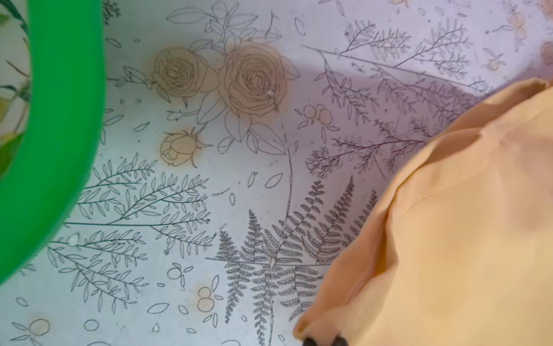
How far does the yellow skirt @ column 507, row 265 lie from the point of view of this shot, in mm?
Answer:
I'd estimate 196 millimeters.
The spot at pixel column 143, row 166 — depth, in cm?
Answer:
It's 18.8 centimeters away.
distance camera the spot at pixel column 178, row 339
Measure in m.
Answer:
0.193 meters or so.
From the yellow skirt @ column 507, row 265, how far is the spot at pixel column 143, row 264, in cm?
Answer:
That's roughly 21.8 centimeters.
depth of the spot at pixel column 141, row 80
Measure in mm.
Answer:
About 186 millimeters from the camera.
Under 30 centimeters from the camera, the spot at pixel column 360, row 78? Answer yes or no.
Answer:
Yes
